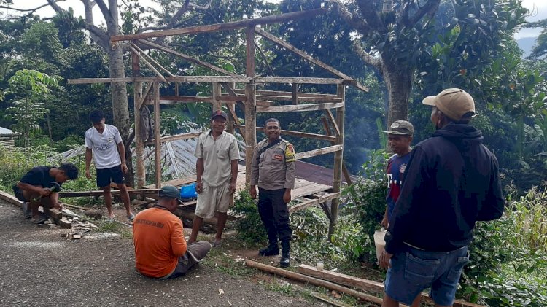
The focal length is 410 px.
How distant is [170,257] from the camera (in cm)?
427

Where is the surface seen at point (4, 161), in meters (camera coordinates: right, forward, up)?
(-6.75, 10.38, -0.20)

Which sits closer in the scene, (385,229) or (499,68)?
(385,229)

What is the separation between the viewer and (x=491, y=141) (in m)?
17.1

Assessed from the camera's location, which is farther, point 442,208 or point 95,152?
point 95,152

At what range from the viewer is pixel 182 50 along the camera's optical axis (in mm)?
13234

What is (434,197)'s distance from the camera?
2482 mm

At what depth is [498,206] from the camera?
276cm

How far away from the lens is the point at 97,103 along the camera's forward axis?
57.6ft

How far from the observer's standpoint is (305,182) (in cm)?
898

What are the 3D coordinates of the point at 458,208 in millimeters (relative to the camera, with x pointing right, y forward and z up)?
(1126, 2516, -333)

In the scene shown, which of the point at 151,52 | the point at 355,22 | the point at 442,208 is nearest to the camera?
the point at 442,208

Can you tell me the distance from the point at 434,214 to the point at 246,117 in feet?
13.1

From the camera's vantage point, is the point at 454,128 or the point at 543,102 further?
the point at 543,102

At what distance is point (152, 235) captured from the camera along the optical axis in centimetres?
412

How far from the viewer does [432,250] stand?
2.57 m

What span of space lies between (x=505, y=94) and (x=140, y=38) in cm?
658

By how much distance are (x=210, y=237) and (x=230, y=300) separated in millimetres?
2221

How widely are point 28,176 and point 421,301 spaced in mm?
5606

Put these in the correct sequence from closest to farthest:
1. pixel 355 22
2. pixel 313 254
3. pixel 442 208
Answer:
pixel 442 208 → pixel 313 254 → pixel 355 22

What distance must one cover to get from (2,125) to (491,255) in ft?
62.2

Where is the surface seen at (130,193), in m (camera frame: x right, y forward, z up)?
(-2.69, 7.74, -0.75)

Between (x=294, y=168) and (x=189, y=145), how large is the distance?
377 inches
